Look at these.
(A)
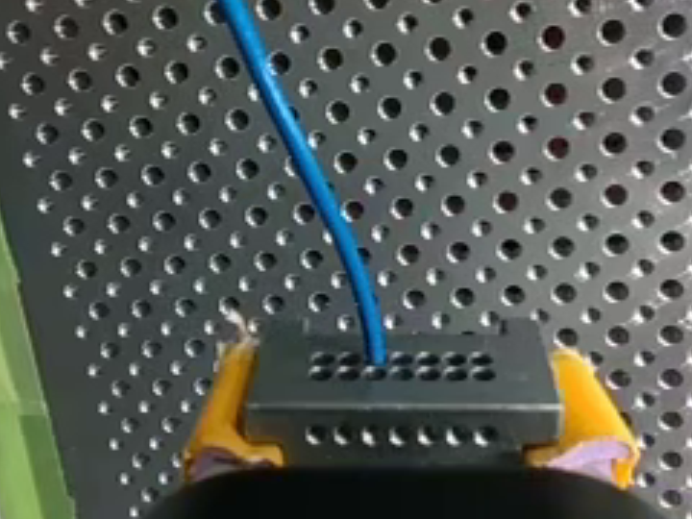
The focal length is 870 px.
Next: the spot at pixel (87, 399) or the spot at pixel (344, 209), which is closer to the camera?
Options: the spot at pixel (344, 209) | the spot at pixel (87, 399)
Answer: the spot at pixel (344, 209)
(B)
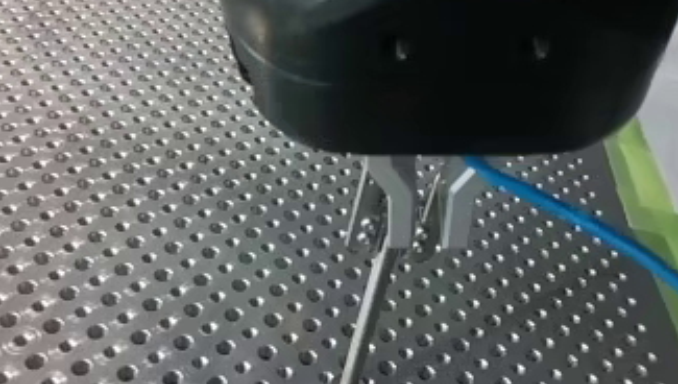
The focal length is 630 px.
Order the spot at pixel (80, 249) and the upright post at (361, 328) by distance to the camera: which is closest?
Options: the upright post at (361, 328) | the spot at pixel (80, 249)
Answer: the upright post at (361, 328)
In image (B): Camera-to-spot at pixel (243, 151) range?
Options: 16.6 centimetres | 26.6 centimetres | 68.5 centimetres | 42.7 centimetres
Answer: 42.7 centimetres
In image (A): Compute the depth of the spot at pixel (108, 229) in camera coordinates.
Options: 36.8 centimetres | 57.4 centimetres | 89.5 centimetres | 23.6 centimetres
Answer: 36.8 centimetres
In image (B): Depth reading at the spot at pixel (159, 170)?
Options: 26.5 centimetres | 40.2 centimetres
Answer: 40.2 centimetres
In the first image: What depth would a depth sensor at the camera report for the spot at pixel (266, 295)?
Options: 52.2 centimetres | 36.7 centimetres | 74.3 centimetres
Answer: 36.7 centimetres
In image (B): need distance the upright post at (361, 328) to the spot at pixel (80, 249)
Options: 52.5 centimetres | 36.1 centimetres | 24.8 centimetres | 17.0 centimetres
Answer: 17.0 centimetres
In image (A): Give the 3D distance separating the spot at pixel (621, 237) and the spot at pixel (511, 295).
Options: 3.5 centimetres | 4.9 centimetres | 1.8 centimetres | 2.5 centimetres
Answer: 4.9 centimetres
